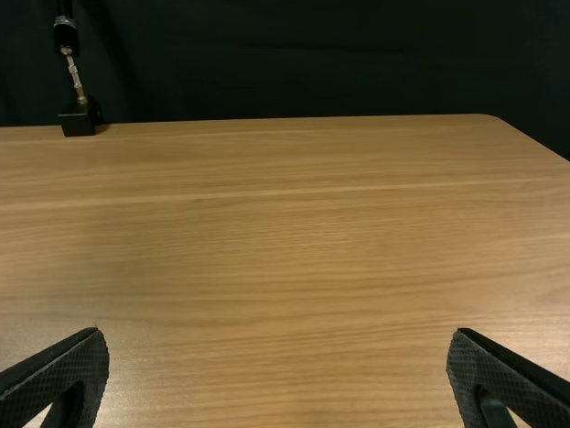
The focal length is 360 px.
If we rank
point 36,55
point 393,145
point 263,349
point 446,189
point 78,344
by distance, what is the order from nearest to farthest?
point 78,344 → point 263,349 → point 446,189 → point 393,145 → point 36,55

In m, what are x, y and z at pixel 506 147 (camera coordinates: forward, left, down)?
(0.534, -0.330, -0.100)

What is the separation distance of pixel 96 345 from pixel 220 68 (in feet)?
2.01

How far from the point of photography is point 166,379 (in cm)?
23.1

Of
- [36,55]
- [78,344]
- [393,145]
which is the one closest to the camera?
[78,344]

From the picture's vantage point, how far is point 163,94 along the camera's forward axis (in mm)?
643

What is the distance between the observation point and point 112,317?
0.884ft

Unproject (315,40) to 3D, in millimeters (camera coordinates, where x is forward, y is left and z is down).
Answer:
(610, -51, -296)

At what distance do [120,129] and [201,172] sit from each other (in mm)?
206

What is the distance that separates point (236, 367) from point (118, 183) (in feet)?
0.95

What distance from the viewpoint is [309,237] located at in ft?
1.16

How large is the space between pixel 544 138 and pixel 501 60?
210 mm

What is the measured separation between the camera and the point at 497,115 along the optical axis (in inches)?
27.75

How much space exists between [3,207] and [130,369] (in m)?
0.28

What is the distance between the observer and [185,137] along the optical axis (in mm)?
537

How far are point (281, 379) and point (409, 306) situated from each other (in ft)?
0.40

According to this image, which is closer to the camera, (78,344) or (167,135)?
(78,344)

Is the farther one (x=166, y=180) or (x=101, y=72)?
(x=101, y=72)

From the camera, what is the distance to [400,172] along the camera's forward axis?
0.46 m

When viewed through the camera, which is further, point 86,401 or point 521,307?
point 521,307

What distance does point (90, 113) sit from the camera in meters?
0.54

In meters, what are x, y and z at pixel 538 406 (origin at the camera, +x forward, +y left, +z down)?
(0.063, -0.045, 0.034)

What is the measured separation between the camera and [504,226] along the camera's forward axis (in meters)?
0.38
